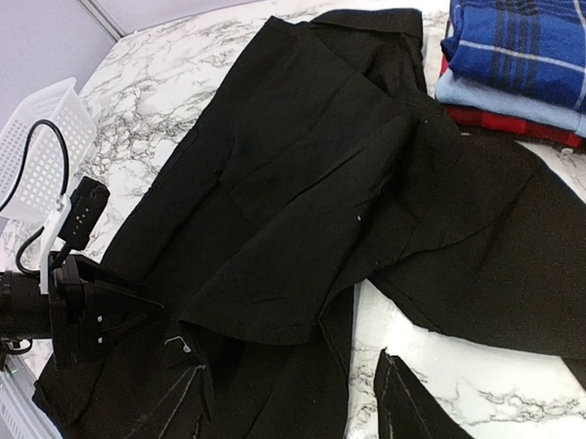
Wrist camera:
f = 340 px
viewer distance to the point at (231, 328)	21.4 cm
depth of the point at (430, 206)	24.6 cm
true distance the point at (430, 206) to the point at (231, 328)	17.1 cm
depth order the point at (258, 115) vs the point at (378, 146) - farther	the point at (258, 115)
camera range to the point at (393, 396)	7.6 cm
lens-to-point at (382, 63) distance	32.0 cm
